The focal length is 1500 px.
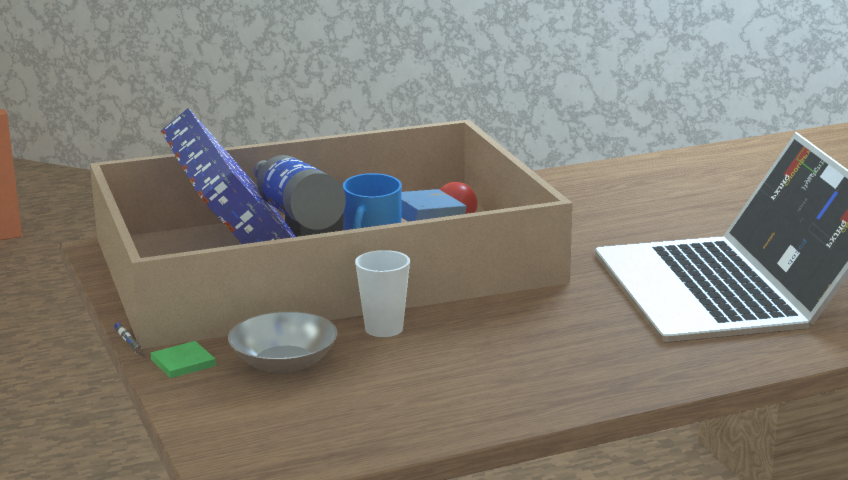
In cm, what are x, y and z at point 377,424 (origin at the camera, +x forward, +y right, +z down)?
(172.8, -5.4, 21.3)

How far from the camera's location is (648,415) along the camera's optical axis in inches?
68.91

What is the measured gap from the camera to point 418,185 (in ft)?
7.864

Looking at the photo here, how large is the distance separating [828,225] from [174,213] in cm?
96.0

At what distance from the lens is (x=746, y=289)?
2.036 meters

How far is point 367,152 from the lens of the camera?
234.7 centimetres

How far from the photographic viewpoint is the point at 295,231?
2.238m

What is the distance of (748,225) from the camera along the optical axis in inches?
85.45

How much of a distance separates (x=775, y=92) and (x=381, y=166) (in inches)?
82.74

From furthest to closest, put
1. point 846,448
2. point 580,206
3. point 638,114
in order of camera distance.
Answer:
point 638,114
point 846,448
point 580,206

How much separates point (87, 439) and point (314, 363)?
5.972ft

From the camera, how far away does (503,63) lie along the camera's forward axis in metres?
4.475

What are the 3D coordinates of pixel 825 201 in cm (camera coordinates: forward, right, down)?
(203.3, 54.5, -5.2)

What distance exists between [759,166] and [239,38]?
2.624 metres

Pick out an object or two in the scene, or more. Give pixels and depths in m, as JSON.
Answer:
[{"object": "tile", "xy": [183, 359], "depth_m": 1.864}, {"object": "bottle", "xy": [300, 191], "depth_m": 1.980}]

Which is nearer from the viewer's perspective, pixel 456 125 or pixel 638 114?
pixel 456 125

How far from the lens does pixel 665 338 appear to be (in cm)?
191.3
